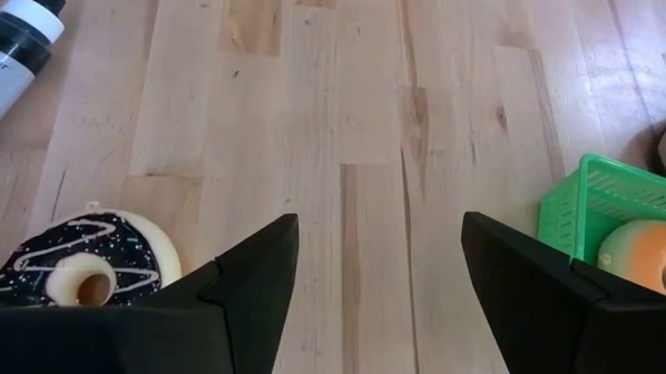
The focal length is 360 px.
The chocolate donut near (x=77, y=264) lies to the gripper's left.
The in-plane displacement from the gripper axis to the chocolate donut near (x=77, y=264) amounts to 148 millimetres left and 49 millimetres down.
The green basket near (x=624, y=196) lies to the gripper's right.
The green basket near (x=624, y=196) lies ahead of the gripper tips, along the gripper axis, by 122 millimetres.
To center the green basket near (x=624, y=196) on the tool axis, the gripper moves 168 millimetres right and 44 millimetres down.
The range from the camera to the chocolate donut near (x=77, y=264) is 176 millimetres.
